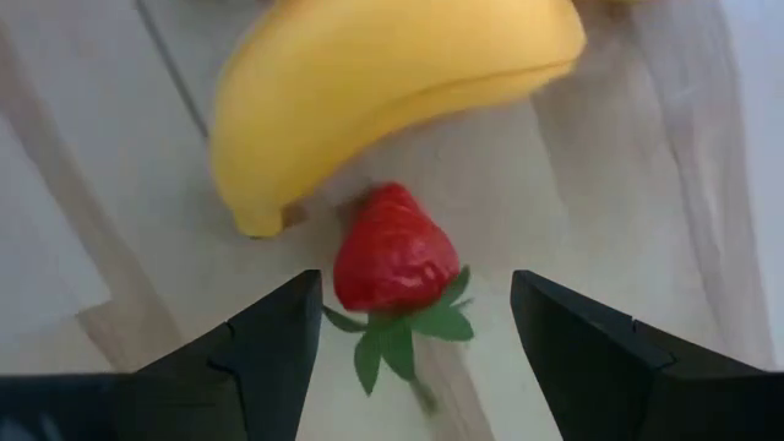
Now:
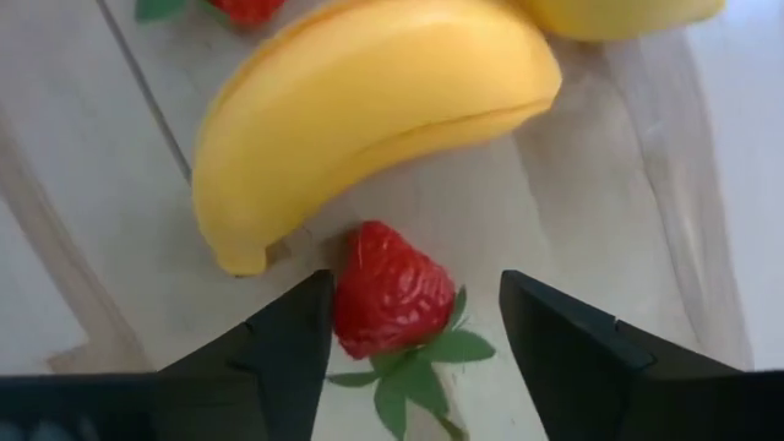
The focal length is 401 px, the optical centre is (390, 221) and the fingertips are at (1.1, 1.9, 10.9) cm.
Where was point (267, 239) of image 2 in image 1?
[282, 200]
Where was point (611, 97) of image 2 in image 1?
[637, 63]
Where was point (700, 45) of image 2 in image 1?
[732, 10]
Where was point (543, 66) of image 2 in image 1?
[565, 24]
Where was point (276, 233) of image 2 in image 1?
[291, 194]
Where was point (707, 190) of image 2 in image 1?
[733, 159]
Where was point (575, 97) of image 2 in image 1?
[598, 64]
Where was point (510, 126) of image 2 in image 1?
[529, 88]
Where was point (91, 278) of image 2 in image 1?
[114, 239]
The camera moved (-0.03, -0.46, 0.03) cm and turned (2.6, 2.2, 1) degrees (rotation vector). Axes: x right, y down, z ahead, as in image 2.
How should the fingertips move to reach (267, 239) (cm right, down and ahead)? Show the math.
In image 1: (282, 200)
Lens distortion: small
With the camera's turn undone = (282, 200) rotated by (-2.6, -2.2, -1) degrees = (265, 220)
Disparity in y = 220 - 239 = -19 px
Pixels from centre = 220 - 221 = -1 px
Depth = (focal length × move down - pixels from centre × move ahead) / disparity = (401 × (-0.46) - (-1) × 0.03) / (-19) = (-184.46 - (-0.03)) / (-19) = -184.43 / (-19) = 9.7 cm
Right of the camera = (x - centre x) × depth / focal length = (267 - 390) × 9.7 / 401 = -3.0 cm
Down from the camera = (y - centre y) × depth / focal length = (239 - 221) × 9.7 / 401 = 0.4 cm
Offset = (right, down, depth) - fingertips = (-3.0, 0.4, 9.7) - (1.1, 1.9, 10.9) = (-4.1, -1.5, -1.2) cm
Would closing now pinch that exact spot? maybe
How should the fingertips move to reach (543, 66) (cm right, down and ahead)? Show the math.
In image 1: (565, 24)
Lens distortion: small
With the camera's turn undone = (565, 24) rotated by (-2.6, -2.2, -1) degrees = (540, 46)
Disparity in y = 46 - 66 = -20 px
Pixels from centre = 46 - 221 = -175 px
Depth = (focal length × move down - pixels from centre × move ahead) / disparity = (401 × (-0.46) - (-175) × 0.03) / (-20) = (-184.46 - (-5.25)) / (-20) = -179.21 / (-20) = 9.0 cm
Right of the camera = (x - centre x) × depth / focal length = (543 - 390) × 9.0 / 401 = 3.4 cm
Down from the camera = (y - centre y) × depth / focal length = (66 - 221) × 9.0 / 401 = -3.5 cm
Offset = (right, down, depth) - fingertips = (3.4, -3.5, 9.0) - (1.1, 1.9, 10.9) = (2.3, -5.4, -1.9) cm
Would closing now pinch that exact spot? no
